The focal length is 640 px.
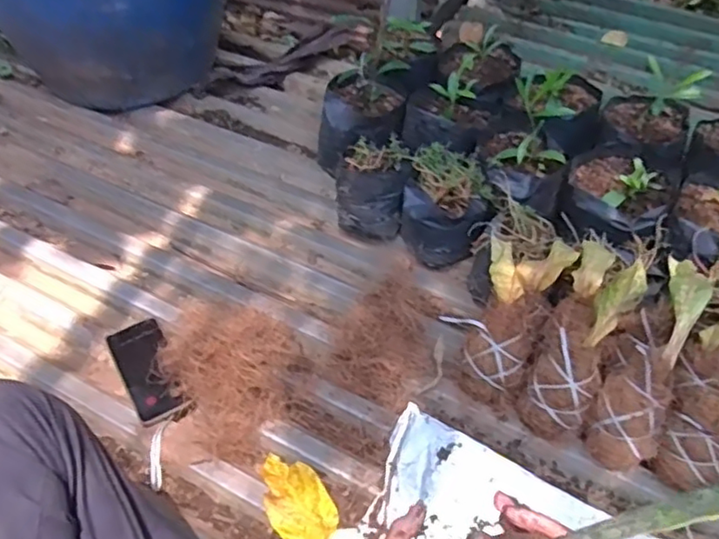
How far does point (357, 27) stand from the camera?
137.6 cm

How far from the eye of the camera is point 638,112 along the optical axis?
1.064 meters

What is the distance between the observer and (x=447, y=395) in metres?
0.864

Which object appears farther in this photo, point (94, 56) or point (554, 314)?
point (94, 56)

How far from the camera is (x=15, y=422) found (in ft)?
1.520

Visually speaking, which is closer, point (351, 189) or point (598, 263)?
point (598, 263)

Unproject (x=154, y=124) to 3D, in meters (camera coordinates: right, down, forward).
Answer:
(-0.412, -0.290, 1.274)

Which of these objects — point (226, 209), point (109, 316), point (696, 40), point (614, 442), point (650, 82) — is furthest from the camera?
point (696, 40)

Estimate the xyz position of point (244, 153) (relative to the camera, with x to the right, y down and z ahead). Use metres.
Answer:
(-0.221, -0.224, 1.226)

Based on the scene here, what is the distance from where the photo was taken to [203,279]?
3.283 feet

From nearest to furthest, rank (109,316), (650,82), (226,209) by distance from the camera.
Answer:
(109,316), (226,209), (650,82)

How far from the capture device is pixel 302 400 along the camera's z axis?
2.730 feet

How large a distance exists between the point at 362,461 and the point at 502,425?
0.191 m

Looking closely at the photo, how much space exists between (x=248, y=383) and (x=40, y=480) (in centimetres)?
38.4

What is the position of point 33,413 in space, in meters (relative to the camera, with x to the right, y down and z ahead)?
(-0.248, 0.110, 0.484)

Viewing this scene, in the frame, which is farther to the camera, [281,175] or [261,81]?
[261,81]

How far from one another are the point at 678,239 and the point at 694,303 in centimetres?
16.7

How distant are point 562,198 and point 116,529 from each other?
76.1 centimetres

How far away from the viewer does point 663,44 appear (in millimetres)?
1458

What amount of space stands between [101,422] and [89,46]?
0.695 meters

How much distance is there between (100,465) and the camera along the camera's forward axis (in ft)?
1.679

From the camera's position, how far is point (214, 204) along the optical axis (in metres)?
1.123

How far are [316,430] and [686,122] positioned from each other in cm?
76.4
